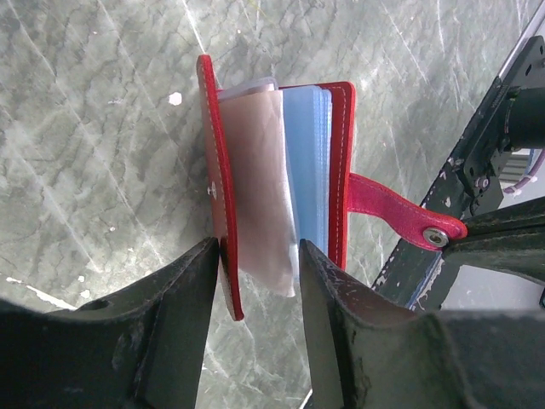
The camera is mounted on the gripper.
(1) Which of the spot at pixel <168, 78> and the spot at pixel <30, 40> is at the front, depth-wise?
Solution: the spot at pixel <30, 40>
(2) How much distance separates the camera from the spot at pixel <185, 119> in millimetres?
Solution: 183 millimeters
(3) Where along the depth axis is the spot at pixel <354, 160>, counting from the camera in millimetres?
Solution: 258 millimeters
(4) how far away is the spot at pixel <121, 176> from the spot at pixel <334, 389>
(Unit: millimetres)
Solution: 144 millimeters
(5) Estimate how far from the lens the spot at pixel <334, 389> is. (Unit: millimetres)
Solution: 73 millimeters
(6) Tell me the distance from the viewpoint to the spot at pixel <312, 264>. (Unit: millimetres)
Solution: 115 millimeters
(7) What distance separates the spot at pixel <30, 40> from the spot at pixel <354, 160> in millimetres?
Solution: 207 millimeters
